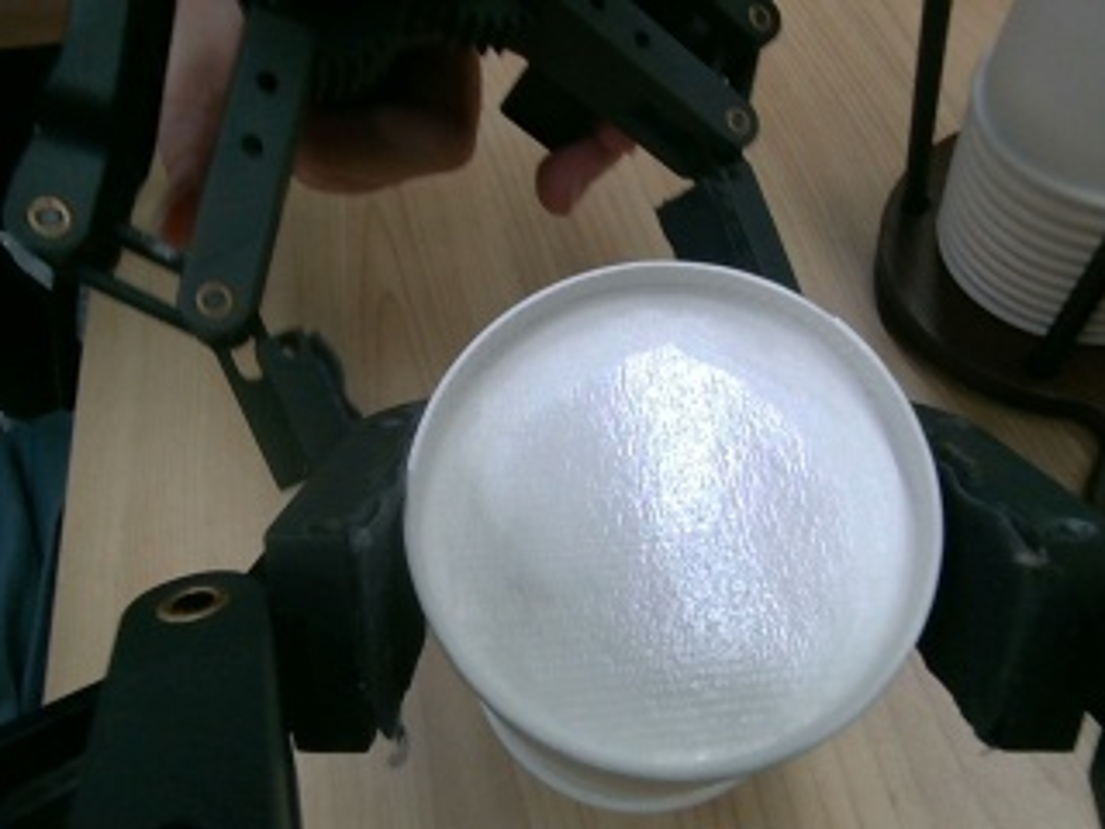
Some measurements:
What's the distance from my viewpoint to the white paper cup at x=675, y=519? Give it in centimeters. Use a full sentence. The white paper cup at x=675, y=519 appears at a camera distance of 7.8 cm.
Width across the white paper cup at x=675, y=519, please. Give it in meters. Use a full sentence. For the white paper cup at x=675, y=519, the width is 0.054 m.
